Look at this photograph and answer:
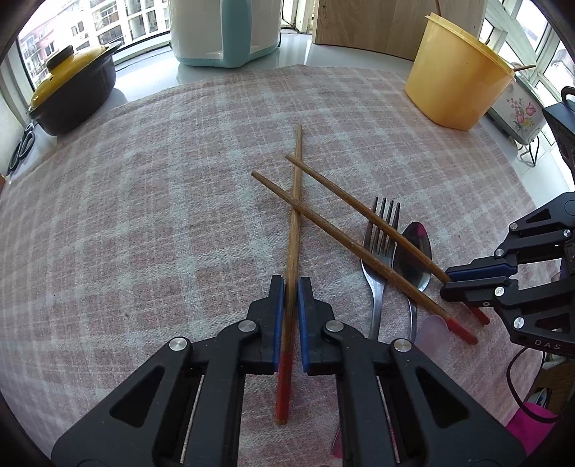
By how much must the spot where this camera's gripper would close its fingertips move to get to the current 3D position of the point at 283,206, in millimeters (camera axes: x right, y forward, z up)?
(-3, 19, 49)

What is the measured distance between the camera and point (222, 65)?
217 mm

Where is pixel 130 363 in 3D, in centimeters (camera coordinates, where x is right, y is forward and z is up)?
(-10.1, 9.3, -8.7)

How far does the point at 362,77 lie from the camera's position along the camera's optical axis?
0.827 ft

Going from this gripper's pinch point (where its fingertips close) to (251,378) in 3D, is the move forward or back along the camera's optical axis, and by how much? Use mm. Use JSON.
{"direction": "back", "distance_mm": 28}

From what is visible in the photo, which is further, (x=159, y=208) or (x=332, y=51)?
(x=332, y=51)

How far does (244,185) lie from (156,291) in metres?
0.095

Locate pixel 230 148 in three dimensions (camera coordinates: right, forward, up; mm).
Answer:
(-47, 168, 64)

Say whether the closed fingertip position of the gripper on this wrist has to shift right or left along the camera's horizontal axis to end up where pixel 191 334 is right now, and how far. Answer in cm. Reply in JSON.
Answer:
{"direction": "left", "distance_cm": 5.6}

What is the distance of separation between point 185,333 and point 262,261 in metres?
0.065

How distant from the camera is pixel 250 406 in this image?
9.5 centimetres

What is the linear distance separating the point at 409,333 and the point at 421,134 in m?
0.214

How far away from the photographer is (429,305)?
0.124 meters

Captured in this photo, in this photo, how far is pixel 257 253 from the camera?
135 millimetres

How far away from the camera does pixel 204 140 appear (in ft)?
0.556

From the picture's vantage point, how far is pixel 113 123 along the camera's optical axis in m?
0.176

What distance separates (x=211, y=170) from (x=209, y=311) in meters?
0.102

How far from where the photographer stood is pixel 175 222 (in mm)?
137

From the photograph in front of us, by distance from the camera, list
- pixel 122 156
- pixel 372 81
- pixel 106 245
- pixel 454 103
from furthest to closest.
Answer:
pixel 372 81
pixel 454 103
pixel 122 156
pixel 106 245

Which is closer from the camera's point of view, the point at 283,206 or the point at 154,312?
the point at 154,312

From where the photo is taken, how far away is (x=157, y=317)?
0.110 m

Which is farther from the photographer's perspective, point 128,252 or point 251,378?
point 128,252

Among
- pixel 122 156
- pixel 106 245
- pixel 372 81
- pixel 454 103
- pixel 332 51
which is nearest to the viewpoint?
pixel 106 245

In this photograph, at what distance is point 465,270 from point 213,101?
269 mm

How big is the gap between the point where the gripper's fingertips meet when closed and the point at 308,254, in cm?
2.3

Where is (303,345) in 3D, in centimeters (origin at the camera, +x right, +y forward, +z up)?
(0.6, 7.5, -4.5)

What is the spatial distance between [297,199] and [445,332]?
15.0cm
